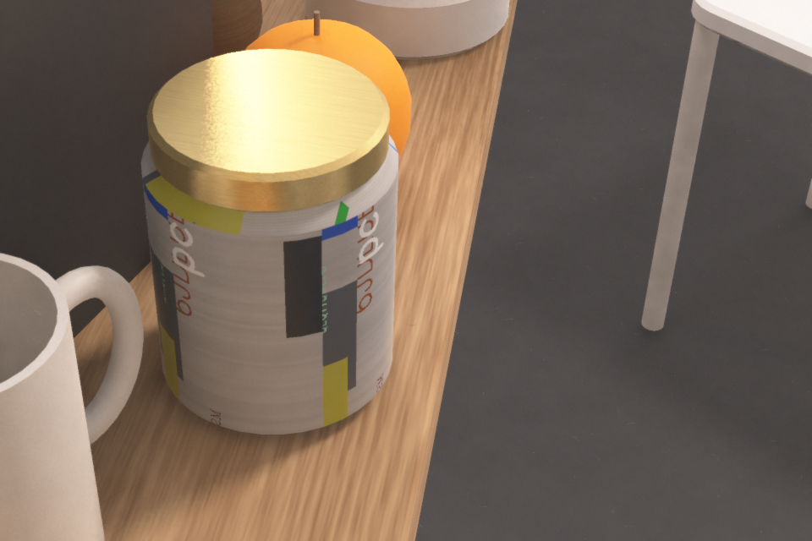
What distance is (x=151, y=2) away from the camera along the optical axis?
0.512 metres

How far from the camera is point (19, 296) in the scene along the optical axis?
1.371 feet

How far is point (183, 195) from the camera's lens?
0.440 meters

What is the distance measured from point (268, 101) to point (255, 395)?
99 mm

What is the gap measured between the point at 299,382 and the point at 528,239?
1457 mm

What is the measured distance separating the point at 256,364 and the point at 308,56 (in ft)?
0.348

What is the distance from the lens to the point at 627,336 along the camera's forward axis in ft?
5.783

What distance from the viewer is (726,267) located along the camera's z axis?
6.162 ft

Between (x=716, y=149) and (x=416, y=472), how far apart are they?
170.0cm

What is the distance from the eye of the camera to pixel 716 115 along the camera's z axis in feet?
7.132

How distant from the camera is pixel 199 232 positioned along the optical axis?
17.20 inches

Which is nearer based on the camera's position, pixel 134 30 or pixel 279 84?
pixel 279 84

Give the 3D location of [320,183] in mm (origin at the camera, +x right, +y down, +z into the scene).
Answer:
(-26, -27, 429)

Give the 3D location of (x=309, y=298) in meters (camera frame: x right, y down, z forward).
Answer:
(-0.031, 0.009, 0.451)

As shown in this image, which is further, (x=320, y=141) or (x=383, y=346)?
(x=383, y=346)

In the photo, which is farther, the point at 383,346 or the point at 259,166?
the point at 383,346

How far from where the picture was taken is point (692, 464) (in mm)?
1595
